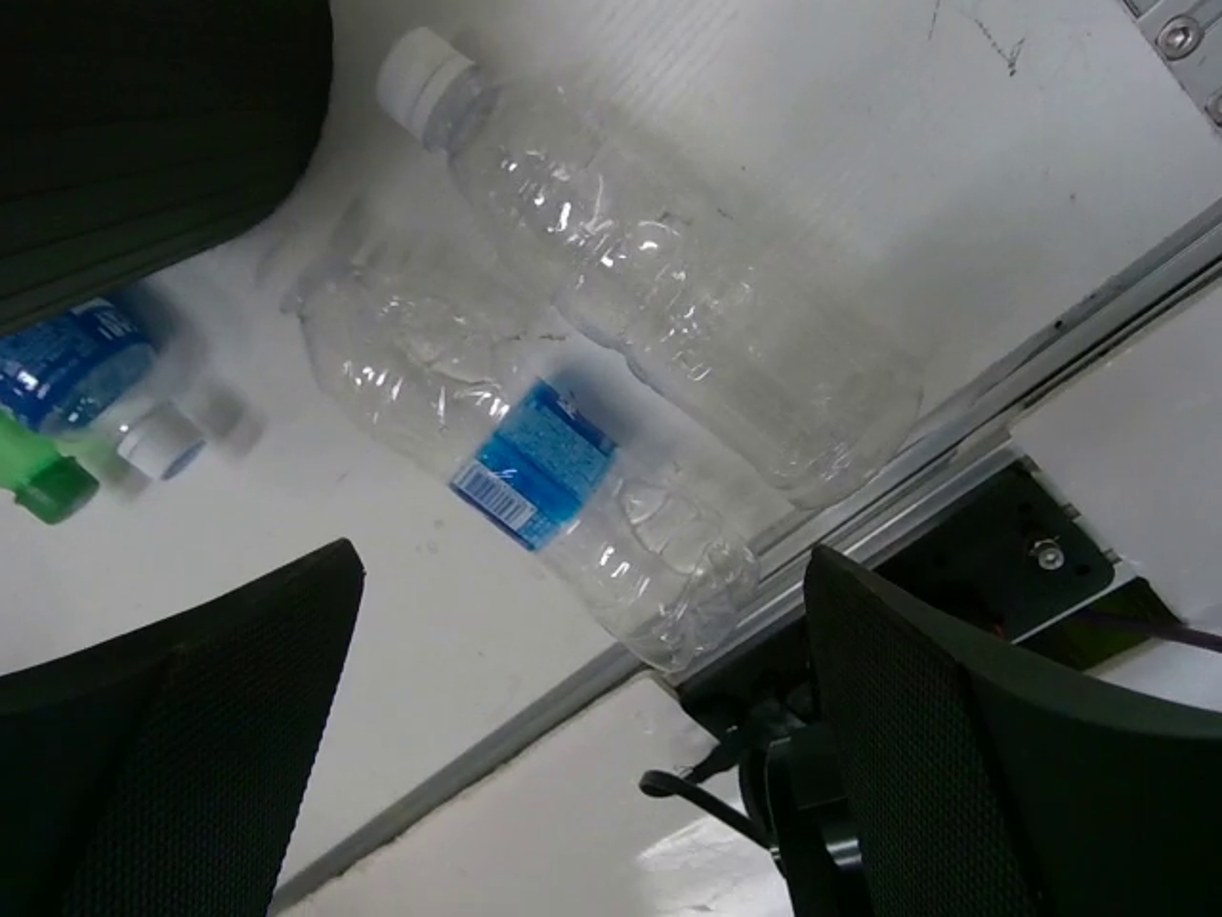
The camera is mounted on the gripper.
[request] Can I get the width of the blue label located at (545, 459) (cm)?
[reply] Roughly 5cm.
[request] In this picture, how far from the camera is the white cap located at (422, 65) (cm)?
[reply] Roughly 27cm.
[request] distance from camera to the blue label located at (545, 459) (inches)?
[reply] Roughly 11in.
